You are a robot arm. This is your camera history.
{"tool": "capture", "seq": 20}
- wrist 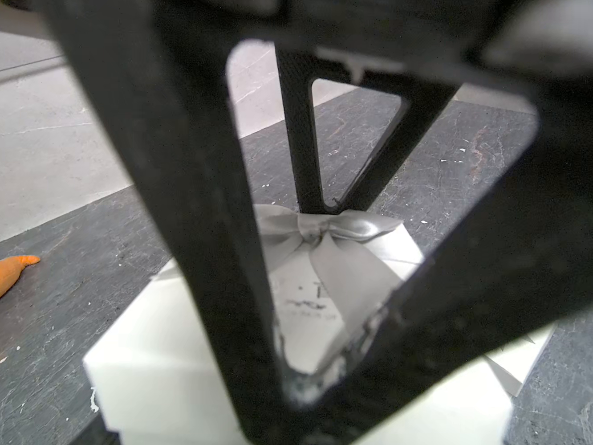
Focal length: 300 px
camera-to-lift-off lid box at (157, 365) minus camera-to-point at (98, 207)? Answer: Roughly -48.0 centimeters.
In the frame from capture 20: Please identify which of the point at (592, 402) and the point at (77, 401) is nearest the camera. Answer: The point at (592, 402).
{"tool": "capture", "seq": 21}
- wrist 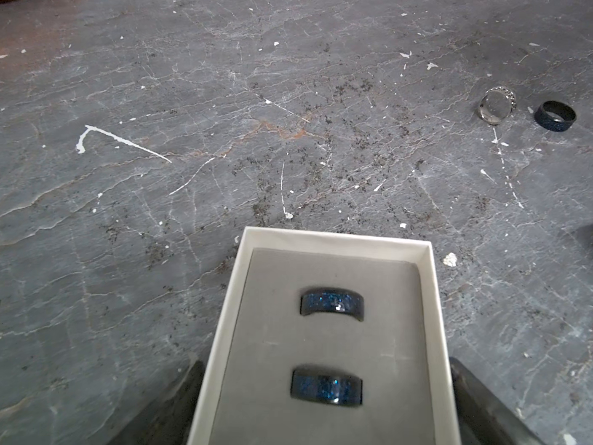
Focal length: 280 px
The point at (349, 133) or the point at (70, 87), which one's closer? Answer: The point at (349, 133).
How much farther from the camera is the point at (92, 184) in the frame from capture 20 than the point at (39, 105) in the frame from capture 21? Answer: 35.3 centimeters.
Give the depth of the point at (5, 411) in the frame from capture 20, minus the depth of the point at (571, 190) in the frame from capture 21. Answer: 12.3 centimeters.
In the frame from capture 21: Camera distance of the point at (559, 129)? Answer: Roughly 17.9 centimeters.
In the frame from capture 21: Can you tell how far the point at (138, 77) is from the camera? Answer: Roughly 22.8 centimeters.
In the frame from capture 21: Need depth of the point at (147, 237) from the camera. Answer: Roughly 14.9 centimeters.
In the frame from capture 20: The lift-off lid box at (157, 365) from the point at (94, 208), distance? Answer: Roughly 59.1 centimeters.
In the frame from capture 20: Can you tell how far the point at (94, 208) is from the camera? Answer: Roughly 53.4 centimeters.
